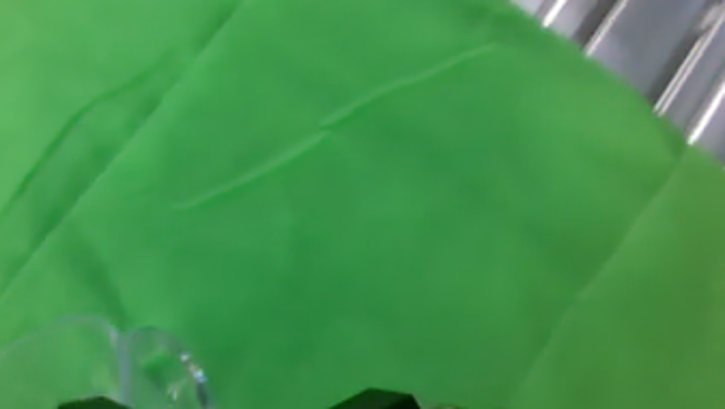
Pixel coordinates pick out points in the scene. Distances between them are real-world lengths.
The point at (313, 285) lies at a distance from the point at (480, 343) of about 0.070 meters.
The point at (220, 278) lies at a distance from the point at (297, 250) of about 0.032 meters.
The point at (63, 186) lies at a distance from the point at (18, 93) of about 0.040 meters.
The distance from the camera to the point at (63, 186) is 0.359 meters.
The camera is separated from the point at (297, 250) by 0.379 meters.
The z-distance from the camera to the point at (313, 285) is 0.379 meters.
